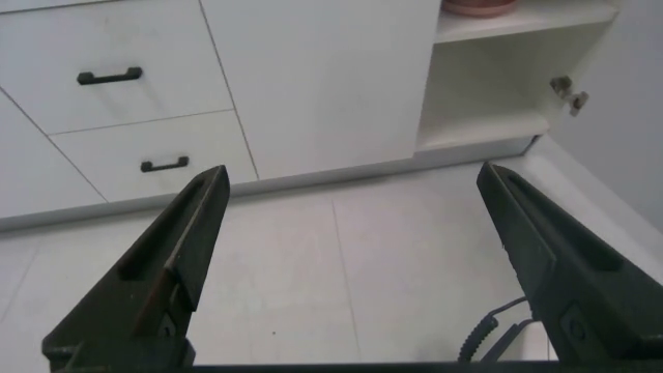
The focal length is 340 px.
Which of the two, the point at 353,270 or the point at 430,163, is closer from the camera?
the point at 353,270

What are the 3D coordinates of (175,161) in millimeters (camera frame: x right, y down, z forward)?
(-335, -69, 740)

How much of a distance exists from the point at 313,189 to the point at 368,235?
8.09 inches

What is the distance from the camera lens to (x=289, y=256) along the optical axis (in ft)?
2.646

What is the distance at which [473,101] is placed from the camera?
0.944m

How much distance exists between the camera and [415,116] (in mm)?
756

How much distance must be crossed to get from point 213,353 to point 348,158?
1.679 feet

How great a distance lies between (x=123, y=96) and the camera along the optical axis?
60.6cm

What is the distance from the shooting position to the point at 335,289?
2.459 feet

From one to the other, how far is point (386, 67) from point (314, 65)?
0.142 meters

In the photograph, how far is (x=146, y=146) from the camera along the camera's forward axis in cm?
69.9

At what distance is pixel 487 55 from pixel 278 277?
0.943 m

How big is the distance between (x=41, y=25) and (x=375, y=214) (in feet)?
2.409

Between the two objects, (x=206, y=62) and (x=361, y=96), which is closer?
(x=206, y=62)

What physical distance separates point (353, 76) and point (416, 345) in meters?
0.542

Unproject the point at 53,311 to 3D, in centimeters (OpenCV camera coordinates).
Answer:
(-61.0, 26.3, 74.3)

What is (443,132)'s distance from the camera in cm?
87.0

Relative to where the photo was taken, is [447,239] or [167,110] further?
[447,239]

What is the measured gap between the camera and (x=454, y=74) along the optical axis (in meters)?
1.026

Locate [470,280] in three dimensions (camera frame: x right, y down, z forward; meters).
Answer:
(0.318, 0.195, 0.750)

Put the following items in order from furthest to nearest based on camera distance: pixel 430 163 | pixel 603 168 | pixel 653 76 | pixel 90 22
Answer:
1. pixel 430 163
2. pixel 603 168
3. pixel 653 76
4. pixel 90 22

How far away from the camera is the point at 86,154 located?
27.15 inches

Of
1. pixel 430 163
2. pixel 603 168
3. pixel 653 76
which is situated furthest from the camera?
pixel 430 163
